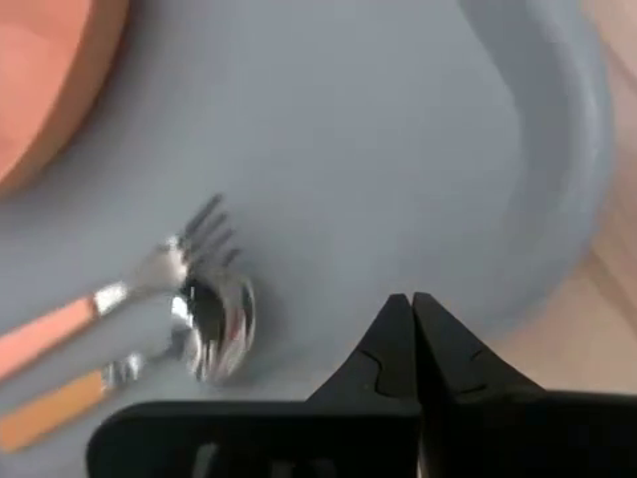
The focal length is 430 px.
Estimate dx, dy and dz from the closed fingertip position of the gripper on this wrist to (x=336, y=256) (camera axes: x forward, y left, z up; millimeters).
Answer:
(52, 15, 13)

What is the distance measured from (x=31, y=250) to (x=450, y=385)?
0.767ft

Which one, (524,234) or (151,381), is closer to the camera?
(524,234)

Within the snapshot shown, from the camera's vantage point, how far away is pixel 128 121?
8.06 inches

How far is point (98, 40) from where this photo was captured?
0.621 ft

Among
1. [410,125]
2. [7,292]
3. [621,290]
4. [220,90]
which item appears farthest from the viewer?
[7,292]

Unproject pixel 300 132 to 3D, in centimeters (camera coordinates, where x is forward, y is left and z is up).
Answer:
(16.7, 0.6, 4.1)

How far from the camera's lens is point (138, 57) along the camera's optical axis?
0.203 m

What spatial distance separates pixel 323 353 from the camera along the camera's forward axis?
6.37 inches

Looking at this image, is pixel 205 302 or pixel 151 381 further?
pixel 151 381

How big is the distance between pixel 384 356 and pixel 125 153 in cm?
17.6

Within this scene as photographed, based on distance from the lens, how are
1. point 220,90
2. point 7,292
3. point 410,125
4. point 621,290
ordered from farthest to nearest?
point 7,292 → point 220,90 → point 410,125 → point 621,290

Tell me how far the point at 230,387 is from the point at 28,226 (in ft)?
0.455

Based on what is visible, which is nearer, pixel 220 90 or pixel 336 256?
pixel 336 256

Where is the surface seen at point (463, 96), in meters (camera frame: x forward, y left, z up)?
(0.140, -0.049, 0.048)

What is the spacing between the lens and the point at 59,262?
0.221m

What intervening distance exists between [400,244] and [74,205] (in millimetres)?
161

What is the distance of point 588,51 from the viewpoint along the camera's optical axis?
0.395 feet

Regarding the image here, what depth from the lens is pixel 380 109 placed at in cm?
15.3

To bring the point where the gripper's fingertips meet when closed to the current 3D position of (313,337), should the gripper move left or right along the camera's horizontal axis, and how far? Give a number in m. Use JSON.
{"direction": "left", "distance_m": 0.023}

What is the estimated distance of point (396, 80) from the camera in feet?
0.492

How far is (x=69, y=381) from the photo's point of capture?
0.210 m

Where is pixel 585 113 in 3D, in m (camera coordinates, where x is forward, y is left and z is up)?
(0.122, -0.080, 0.038)

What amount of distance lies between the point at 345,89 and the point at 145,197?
0.336 feet

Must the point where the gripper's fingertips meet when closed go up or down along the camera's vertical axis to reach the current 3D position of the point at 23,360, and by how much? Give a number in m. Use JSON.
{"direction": "down", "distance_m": 0.038}

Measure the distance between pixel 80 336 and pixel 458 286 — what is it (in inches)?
6.78

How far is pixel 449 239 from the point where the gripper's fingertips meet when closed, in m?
0.045
